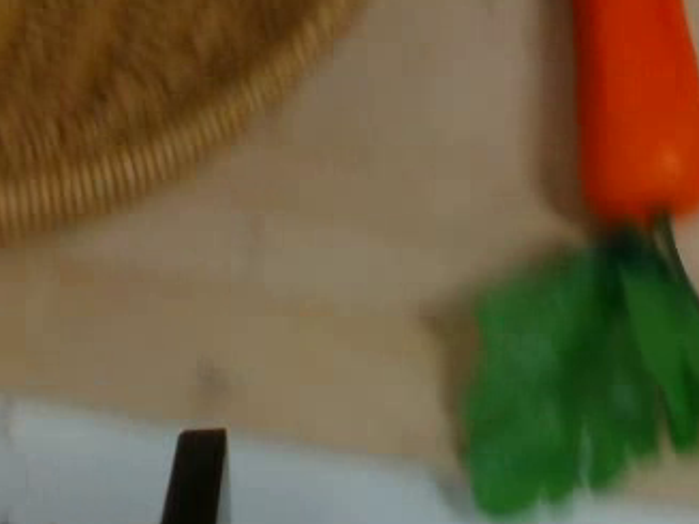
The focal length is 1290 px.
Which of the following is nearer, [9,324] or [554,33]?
[9,324]

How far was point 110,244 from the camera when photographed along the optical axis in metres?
0.392

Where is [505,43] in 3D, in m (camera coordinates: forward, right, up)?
(0.425, 0.050, 0.071)

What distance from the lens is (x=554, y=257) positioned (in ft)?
1.321

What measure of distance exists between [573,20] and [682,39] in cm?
3.7

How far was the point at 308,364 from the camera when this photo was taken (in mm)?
387

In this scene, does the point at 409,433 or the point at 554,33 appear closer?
the point at 409,433

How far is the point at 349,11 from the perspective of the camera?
0.352m

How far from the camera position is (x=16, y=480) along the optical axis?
14.53 inches

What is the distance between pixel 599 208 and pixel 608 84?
0.120ft

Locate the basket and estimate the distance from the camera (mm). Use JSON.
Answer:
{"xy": [45, 208], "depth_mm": 359}

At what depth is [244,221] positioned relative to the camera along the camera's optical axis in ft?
1.307

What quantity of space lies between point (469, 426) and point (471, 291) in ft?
0.143

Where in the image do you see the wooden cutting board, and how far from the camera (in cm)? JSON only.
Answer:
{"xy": [323, 294], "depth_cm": 39.4}

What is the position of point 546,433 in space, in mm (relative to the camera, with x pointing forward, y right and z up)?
(374, 57, -50)

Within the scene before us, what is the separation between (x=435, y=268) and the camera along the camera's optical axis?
1.311 feet

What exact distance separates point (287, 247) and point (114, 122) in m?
0.065

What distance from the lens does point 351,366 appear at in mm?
388

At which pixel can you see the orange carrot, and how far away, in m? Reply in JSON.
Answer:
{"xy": [638, 39], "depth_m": 0.392}
